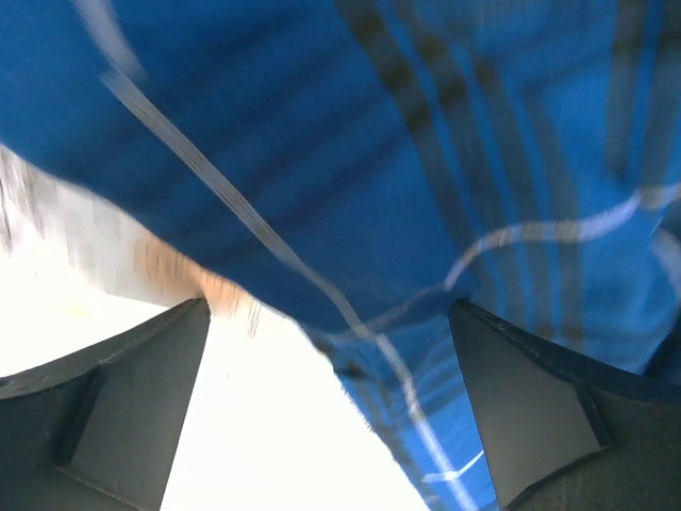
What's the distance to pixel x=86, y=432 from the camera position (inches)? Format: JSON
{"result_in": 3.1}

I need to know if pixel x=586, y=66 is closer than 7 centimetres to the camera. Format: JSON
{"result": false}

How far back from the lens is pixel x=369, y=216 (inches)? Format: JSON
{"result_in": 4.9}

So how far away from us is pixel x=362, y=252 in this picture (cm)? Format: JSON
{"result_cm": 12.9}

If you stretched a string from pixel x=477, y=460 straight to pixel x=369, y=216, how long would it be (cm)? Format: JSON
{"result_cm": 13.4}

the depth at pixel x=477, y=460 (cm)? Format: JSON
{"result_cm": 18.9}

